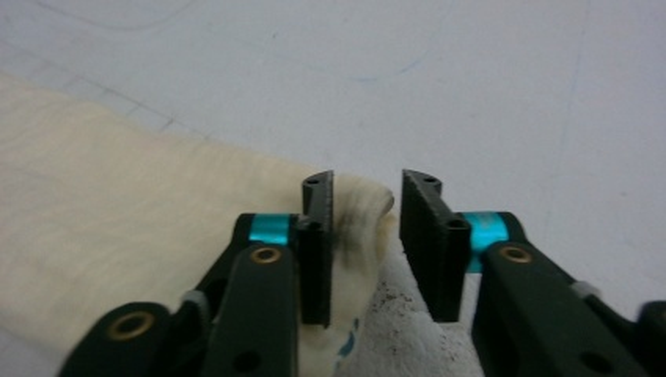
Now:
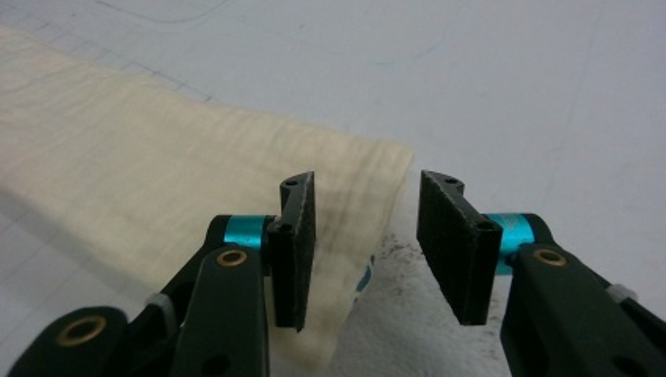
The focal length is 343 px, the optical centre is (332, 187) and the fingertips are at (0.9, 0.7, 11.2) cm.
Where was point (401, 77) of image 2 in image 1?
[385, 95]
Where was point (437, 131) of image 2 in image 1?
[426, 157]
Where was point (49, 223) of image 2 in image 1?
out of view
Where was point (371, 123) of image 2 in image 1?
[355, 149]
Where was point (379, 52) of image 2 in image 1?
[360, 66]
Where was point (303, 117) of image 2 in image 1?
[280, 142]
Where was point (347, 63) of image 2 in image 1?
[327, 79]
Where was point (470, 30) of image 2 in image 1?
[456, 41]
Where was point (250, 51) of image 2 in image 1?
[217, 64]
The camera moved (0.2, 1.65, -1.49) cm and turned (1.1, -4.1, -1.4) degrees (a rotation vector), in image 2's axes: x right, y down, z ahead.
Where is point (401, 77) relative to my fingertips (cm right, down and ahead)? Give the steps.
Match in image 1: (385, 95)
Lens distortion: small
With the camera's turn undone = (385, 95) rotated by (-1.1, 4.1, 1.4) degrees = (412, 102)
Disparity in y = 102 − 77 = 25 px
Pixels from centre = 102 − 187 = -85 px
Depth = (focal length × move down − pixels from centre × move ahead) ÷ disparity = (343 × 1.65 − (-85) × (-1.49)) ÷ 25 = (565.95 − 126.65) ÷ 25 = 439.3 ÷ 25 = 17.6 cm
Right of the camera = (x − centre x) × depth ÷ focal length = (401 − 332) × 17.6 ÷ 343 = 3.5 cm
Down from the camera = (y − centre y) × depth ÷ focal length = (77 − 187) × 17.6 ÷ 343 = -5.6 cm
From the fingertips = (right, down, depth) − fingertips = (3.5, -5.6, 17.6) − (0.9, 0.7, 11.2) = (2.6, -6.3, 6.4) cm
Between the fingers? no
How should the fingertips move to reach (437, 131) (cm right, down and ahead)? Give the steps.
Match in image 1: (426, 157)
Lens distortion: small
With the camera's turn undone = (426, 157) rotated by (-1.1, 4.1, 1.4) degrees = (453, 166)
Disparity in y = 166 − 131 = 35 px
Pixels from centre = 166 − 187 = -21 px
Depth = (focal length × move down − pixels from centre × move ahead) ÷ disparity = (343 × 1.65 − (-21) × (-1.49)) ÷ 35 = (565.95 − 31.29) ÷ 35 = 534.66 ÷ 35 = 15.3 cm
Right of the camera = (x − centre x) × depth ÷ focal length = (437 − 332) × 15.3 ÷ 343 = 4.7 cm
Down from the camera = (y − centre y) × depth ÷ focal length = (131 − 187) × 15.3 ÷ 343 = -2.5 cm
From the fingertips = (right, down, depth) − fingertips = (4.7, -2.5, 15.3) − (0.9, 0.7, 11.2) = (3.8, -3.2, 4.1) cm
Between the fingers? no
